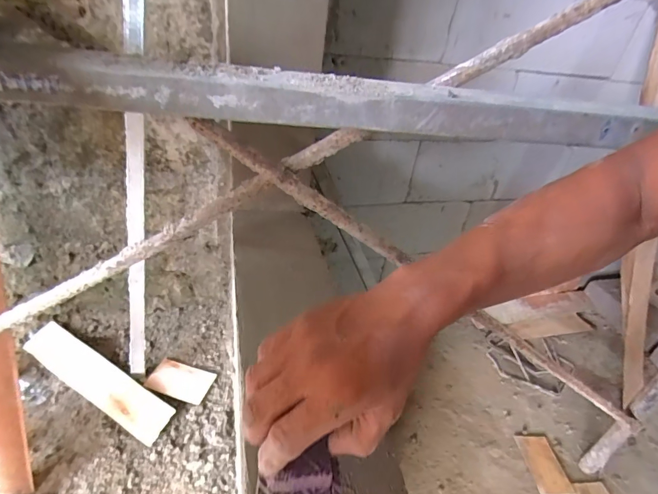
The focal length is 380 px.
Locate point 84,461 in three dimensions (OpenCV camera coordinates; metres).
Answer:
(-0.600, 0.528, 0.942)

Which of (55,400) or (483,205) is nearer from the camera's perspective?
(55,400)

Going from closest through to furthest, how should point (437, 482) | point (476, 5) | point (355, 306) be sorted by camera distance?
point (355, 306) < point (476, 5) < point (437, 482)

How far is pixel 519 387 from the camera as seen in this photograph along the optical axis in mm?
1271

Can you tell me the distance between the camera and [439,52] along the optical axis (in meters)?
0.934

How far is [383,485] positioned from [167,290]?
109.4 cm

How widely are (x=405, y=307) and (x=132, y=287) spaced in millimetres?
934

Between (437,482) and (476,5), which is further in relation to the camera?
(437,482)

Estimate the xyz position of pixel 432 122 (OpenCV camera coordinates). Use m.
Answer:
(0.101, -0.121, 0.373)

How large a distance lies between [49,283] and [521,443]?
1.451 m

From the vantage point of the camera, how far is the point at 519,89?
1.040m

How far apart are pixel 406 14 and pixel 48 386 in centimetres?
136.4

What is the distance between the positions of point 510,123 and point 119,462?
1110 mm

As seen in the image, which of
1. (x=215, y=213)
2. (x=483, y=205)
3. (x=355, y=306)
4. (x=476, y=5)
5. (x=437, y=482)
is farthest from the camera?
(x=483, y=205)

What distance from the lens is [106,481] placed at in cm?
91.2

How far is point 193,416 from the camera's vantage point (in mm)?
1047

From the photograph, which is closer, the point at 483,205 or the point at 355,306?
the point at 355,306

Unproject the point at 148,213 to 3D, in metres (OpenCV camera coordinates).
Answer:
(-0.518, -0.096, 1.100)

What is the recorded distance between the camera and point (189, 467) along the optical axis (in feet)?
3.107

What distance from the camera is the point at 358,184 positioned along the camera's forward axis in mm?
1080

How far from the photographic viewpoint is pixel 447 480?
1.009 meters

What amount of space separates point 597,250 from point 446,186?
2.946 ft

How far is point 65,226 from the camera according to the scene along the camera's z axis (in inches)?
41.56
